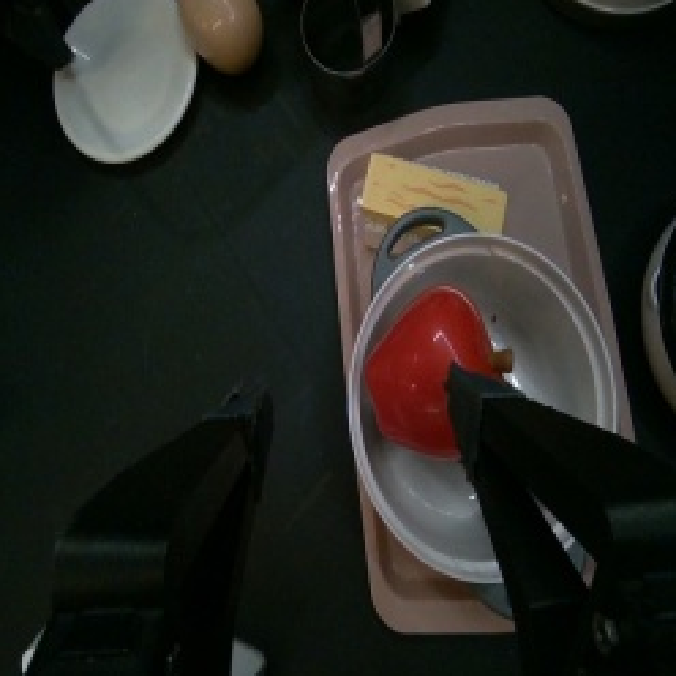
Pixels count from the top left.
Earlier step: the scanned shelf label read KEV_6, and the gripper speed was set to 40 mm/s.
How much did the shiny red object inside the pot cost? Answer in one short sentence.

I can't tell its price from the photo.

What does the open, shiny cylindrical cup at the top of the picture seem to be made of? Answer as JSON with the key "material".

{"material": "metal"}

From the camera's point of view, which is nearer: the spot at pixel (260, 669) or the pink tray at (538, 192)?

the spot at pixel (260, 669)

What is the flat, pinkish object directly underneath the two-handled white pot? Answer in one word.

Tray

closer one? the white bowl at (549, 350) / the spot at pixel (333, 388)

the white bowl at (549, 350)

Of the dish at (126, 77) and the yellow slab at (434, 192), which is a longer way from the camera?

the dish

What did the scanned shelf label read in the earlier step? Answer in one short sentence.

The scanned shelf label read KEV_6.

